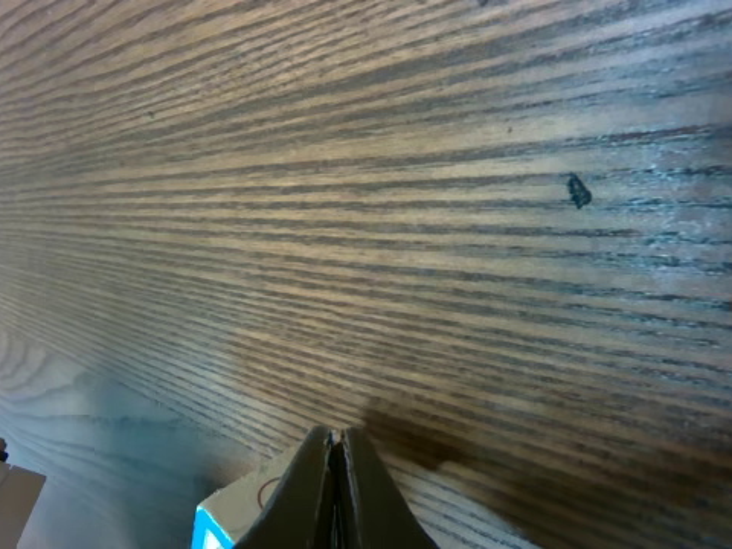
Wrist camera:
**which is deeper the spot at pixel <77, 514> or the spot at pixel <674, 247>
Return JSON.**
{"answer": "spot at pixel <77, 514>"}

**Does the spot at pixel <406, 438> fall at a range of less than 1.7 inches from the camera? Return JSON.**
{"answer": false}

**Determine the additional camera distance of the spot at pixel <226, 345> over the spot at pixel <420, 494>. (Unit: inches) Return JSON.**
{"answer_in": 1.3}

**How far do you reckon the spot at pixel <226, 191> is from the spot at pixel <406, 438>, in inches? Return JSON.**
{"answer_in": 2.8}

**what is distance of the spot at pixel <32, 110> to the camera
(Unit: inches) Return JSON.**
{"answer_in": 7.4}

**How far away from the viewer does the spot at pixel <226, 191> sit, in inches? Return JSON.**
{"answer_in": 4.7}

